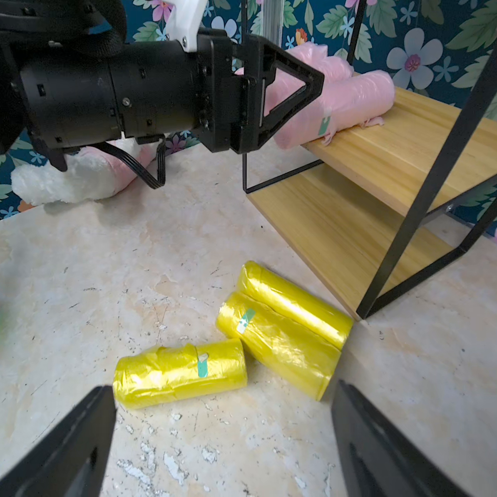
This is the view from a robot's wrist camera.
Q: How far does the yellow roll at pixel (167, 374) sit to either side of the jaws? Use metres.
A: 0.051 left
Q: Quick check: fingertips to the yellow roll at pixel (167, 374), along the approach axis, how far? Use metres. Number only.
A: 0.137
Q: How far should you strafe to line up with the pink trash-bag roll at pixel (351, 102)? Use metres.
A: 0.147 right
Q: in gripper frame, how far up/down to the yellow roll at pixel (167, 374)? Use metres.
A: 0.156 down
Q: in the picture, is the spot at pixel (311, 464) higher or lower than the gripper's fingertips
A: lower
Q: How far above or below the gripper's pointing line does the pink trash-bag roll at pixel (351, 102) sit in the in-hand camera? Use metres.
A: 0.077 up
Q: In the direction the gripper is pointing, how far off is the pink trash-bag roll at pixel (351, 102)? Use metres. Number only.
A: 0.281
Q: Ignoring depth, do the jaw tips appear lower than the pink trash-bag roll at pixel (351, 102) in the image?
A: yes
